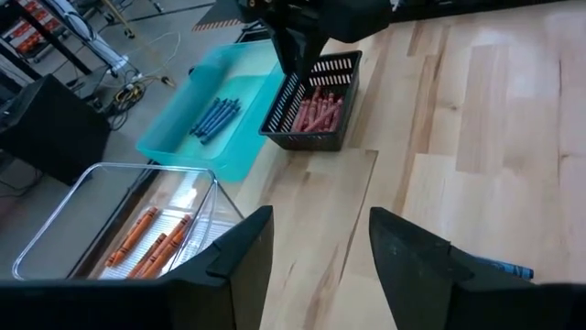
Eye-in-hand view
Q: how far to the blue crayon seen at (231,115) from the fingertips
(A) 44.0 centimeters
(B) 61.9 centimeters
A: (A) 44.0 centimeters
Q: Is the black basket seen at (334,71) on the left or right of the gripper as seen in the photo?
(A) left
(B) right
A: (B) right
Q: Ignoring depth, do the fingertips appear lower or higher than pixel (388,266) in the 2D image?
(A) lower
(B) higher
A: (B) higher
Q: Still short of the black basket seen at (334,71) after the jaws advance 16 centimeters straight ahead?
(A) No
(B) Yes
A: (B) Yes
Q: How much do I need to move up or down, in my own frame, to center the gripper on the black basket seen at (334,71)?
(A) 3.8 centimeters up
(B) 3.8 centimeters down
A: (A) 3.8 centimeters up
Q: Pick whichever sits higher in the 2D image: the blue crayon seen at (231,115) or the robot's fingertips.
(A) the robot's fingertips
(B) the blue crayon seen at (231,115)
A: (B) the blue crayon seen at (231,115)
